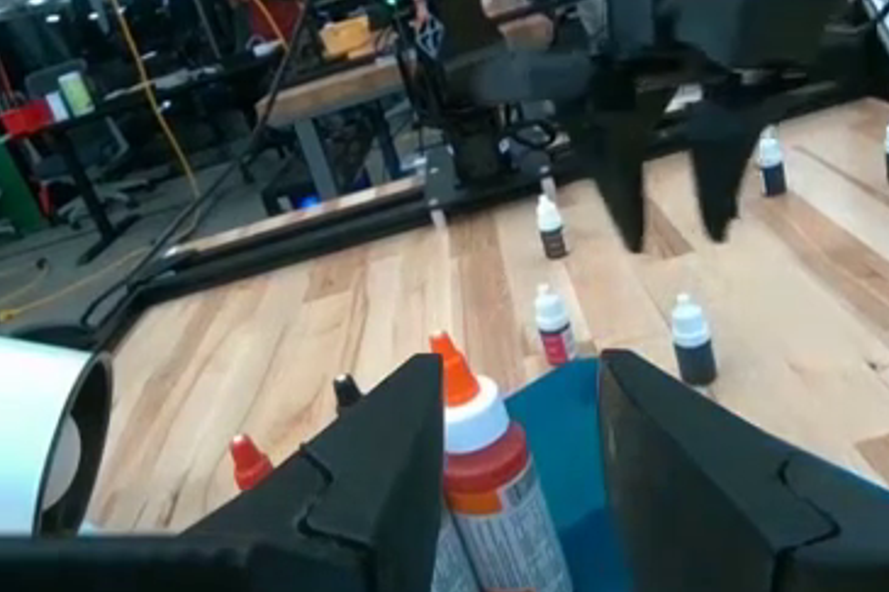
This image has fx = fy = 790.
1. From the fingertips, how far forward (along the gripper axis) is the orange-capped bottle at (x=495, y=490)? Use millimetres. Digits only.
134
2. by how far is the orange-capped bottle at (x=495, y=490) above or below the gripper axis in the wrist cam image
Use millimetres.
down by 117
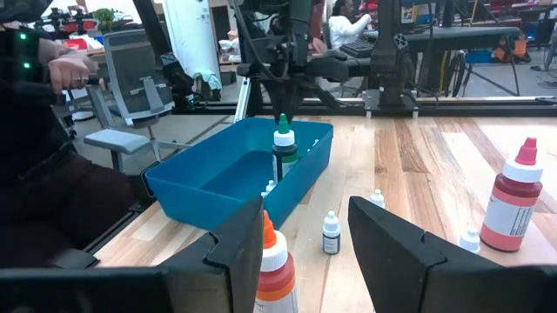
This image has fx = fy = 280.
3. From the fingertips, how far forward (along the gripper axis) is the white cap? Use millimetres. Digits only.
155
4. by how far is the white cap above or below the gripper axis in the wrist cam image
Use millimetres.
down by 125
